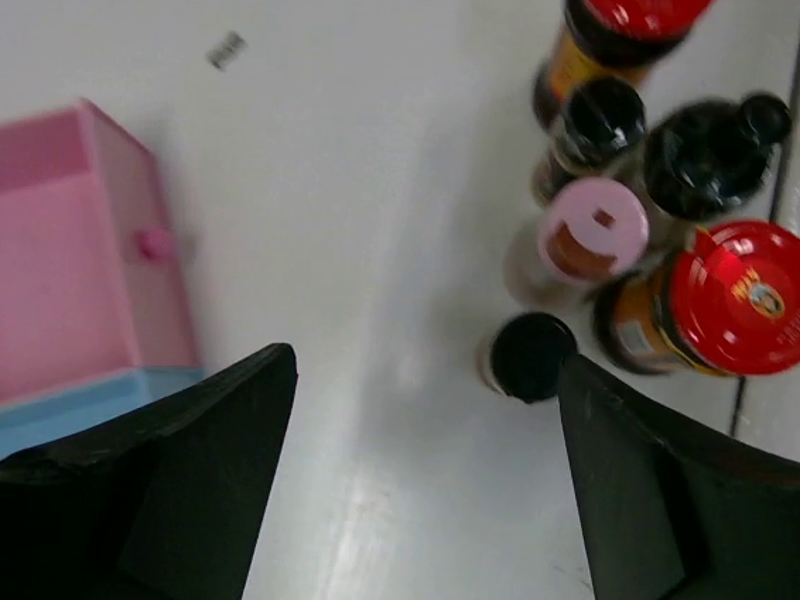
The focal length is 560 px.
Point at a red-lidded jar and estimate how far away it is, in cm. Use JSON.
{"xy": [734, 302], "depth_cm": 22.4}
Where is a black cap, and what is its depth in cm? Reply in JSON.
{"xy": [529, 350], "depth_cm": 25.1}
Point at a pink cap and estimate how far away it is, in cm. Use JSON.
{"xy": [592, 232], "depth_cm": 25.7}
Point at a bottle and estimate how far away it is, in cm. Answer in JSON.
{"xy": [598, 124], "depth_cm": 26.4}
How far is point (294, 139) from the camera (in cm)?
36.8
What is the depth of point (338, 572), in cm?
33.0
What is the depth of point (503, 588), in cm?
33.2
